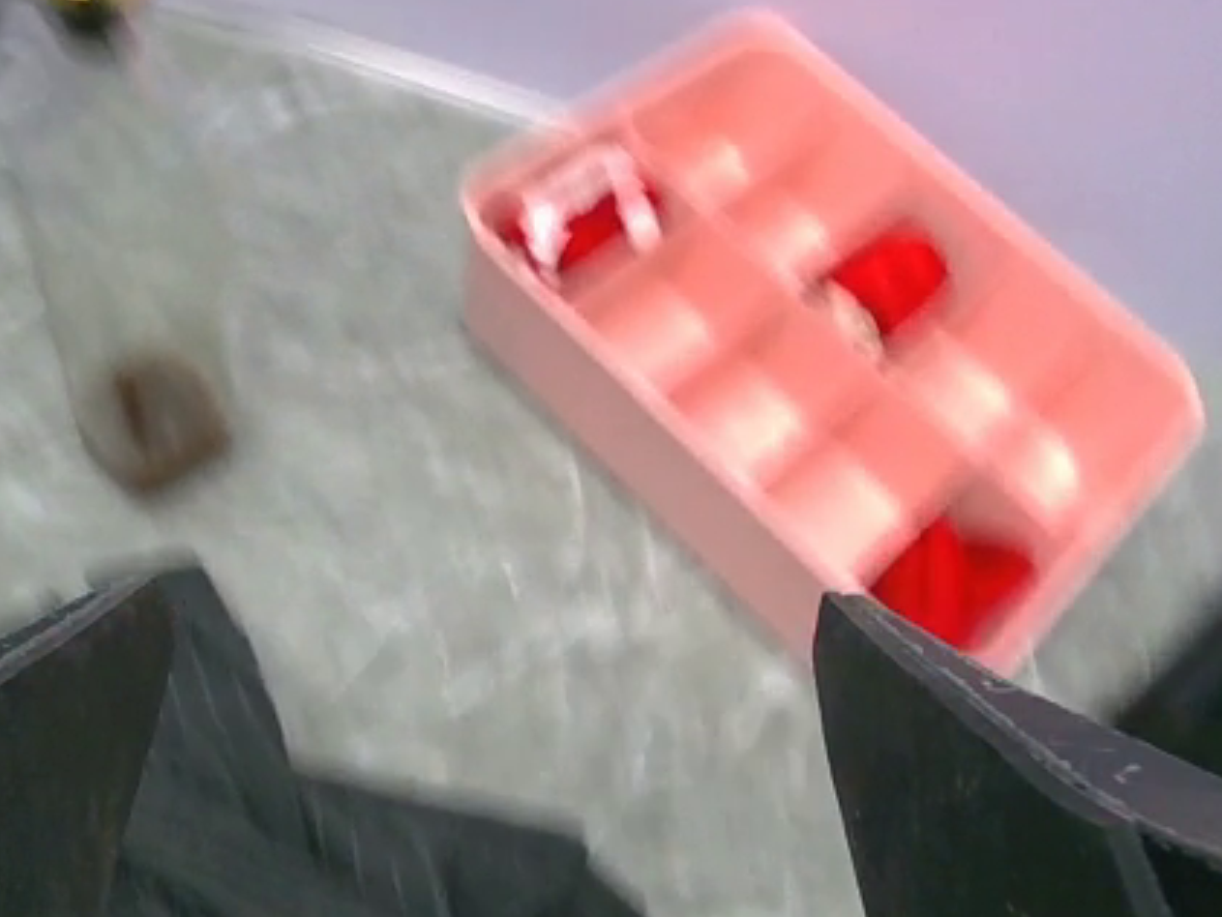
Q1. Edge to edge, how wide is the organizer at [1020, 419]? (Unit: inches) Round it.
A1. 12in

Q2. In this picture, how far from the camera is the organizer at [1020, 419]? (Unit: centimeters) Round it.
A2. 61cm

